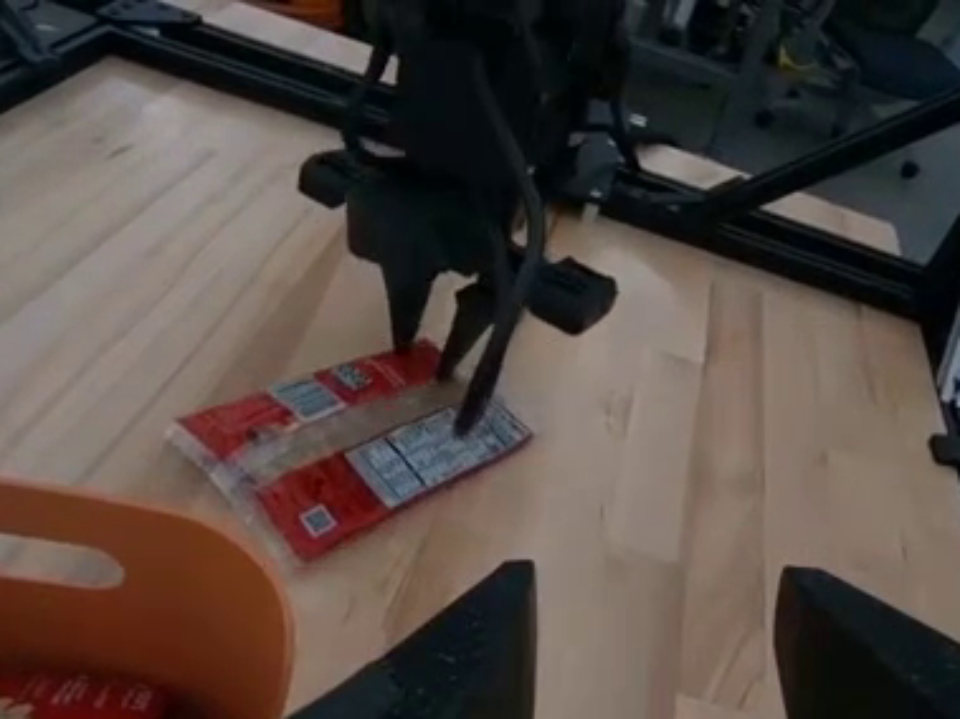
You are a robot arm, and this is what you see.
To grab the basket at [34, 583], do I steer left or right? Left.
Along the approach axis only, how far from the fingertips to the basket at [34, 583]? About 13.5 cm.
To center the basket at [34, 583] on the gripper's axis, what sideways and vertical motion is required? Left 19.0 cm, down 7.0 cm.
